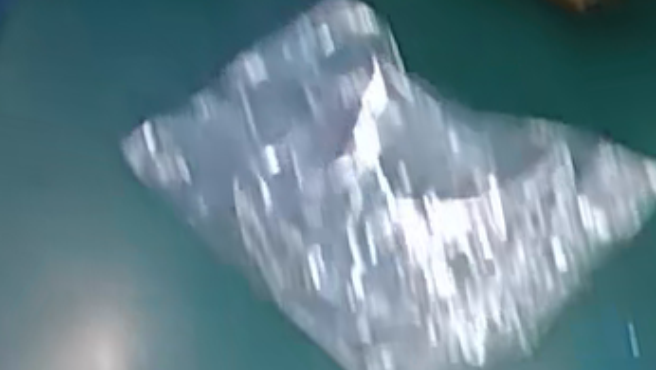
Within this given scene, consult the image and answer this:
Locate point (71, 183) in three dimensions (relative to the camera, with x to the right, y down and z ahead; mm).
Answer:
(-189, -1, 944)

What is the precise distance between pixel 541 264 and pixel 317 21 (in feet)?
0.587

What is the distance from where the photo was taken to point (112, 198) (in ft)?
3.090

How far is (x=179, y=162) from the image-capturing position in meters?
0.527

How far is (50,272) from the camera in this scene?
37.99 inches

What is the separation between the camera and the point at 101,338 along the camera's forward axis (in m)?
0.971

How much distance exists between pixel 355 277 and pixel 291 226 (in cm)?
3.7

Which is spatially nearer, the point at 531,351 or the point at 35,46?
the point at 531,351

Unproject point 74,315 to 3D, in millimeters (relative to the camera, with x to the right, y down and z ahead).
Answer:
(-189, 98, 965)

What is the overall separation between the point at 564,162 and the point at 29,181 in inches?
22.47

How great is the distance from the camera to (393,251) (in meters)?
0.465

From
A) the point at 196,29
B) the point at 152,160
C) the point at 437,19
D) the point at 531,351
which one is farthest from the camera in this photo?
the point at 437,19

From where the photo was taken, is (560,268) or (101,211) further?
(101,211)

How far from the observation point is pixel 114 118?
91.1cm

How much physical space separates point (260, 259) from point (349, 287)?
4.1 centimetres

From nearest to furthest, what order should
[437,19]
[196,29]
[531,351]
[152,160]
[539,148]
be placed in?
[531,351]
[539,148]
[152,160]
[196,29]
[437,19]

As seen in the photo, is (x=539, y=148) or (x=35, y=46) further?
(x=35, y=46)

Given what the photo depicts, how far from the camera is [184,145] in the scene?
54.0cm

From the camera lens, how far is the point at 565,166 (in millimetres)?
463

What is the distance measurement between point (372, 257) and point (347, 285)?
14mm

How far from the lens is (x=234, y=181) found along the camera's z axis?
0.505m

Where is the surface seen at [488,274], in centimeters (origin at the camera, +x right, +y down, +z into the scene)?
(5.6, 3.1, 45.0)

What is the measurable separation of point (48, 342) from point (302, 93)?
0.506 metres
